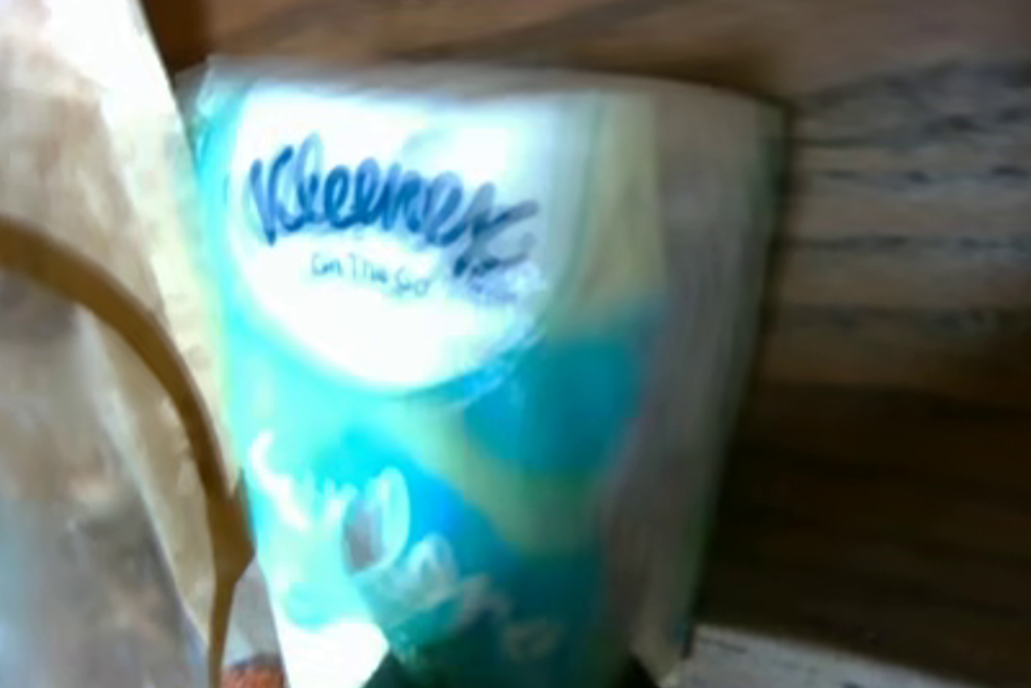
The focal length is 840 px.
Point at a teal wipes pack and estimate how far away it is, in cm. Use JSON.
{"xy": [485, 230], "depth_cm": 6.5}
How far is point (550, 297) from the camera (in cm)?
6.5
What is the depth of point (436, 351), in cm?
6.8
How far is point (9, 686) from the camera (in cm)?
11.2
